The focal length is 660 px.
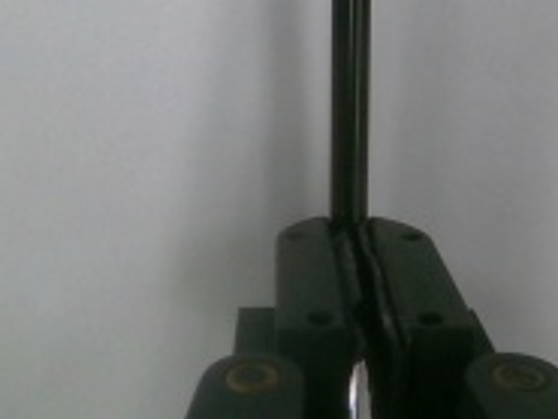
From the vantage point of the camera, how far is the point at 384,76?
0.381 feet

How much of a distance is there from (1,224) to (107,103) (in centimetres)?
2.7

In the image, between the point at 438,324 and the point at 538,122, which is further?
the point at 538,122

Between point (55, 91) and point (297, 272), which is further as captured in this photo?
point (55, 91)

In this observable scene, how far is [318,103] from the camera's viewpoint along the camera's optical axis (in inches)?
4.52

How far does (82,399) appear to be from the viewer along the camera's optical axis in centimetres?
11.2

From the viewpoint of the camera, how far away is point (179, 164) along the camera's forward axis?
0.112 m

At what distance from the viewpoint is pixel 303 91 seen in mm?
114

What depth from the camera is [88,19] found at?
11.0cm

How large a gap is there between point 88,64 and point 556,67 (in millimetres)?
83

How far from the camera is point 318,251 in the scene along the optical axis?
8.7 centimetres

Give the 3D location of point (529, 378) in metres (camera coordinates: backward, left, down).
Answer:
(-0.071, -0.028, 0.019)

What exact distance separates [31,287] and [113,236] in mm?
16

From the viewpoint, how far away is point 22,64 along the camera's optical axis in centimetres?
10.9

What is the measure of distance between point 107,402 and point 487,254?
0.240ft

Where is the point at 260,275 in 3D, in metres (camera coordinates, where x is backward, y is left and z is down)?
(-0.115, 0.003, 0.012)

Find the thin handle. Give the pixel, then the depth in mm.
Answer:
(348, 52), 84 mm
